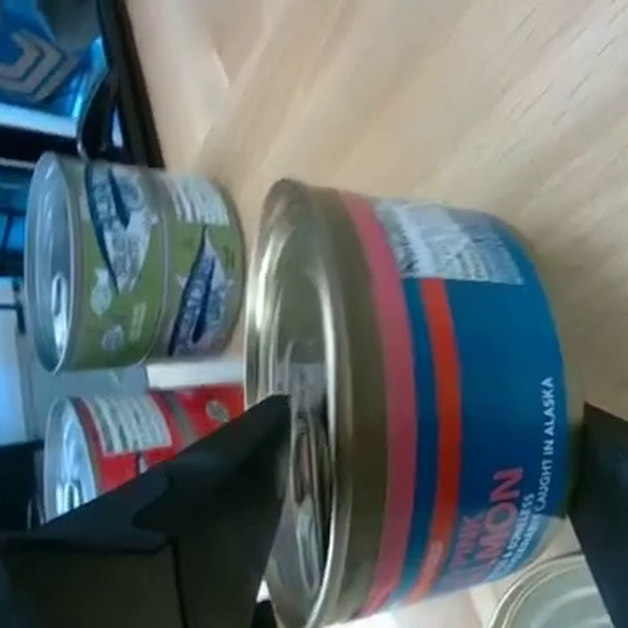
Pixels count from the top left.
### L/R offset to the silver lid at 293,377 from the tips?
0.026m to the left

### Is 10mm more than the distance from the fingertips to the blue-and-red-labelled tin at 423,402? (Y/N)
N

